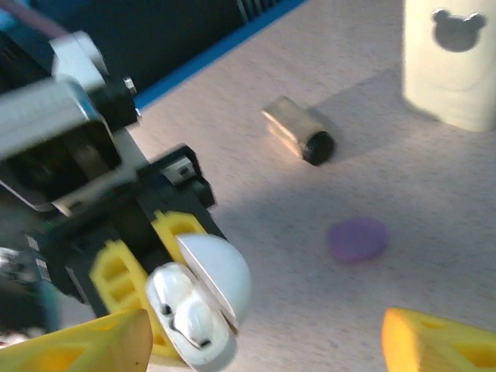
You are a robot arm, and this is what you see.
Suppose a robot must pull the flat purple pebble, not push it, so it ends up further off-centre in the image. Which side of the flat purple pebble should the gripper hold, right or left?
Right
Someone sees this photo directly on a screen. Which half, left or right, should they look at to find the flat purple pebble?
Right
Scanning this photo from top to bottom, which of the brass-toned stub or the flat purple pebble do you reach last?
The flat purple pebble
